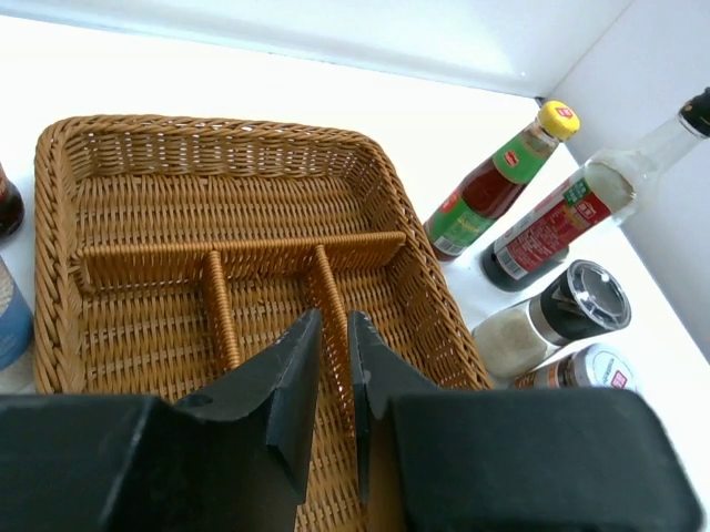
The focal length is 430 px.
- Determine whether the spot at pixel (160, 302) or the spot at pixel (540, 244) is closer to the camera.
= spot at pixel (160, 302)
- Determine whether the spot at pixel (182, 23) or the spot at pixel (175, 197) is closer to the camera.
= spot at pixel (175, 197)
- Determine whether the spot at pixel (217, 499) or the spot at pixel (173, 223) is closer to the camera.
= spot at pixel (217, 499)
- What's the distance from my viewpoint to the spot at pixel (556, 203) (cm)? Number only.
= 40.2
